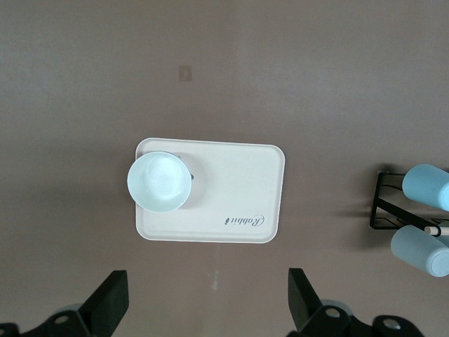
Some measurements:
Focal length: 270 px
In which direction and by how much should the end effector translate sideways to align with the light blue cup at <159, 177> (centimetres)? Looks like 12.7 centimetres to the left.
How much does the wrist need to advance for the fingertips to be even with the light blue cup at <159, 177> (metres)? Roughly 0.391 metres.
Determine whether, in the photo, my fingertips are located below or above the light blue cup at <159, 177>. In the photo, the fingertips are below the light blue cup at <159, 177>.
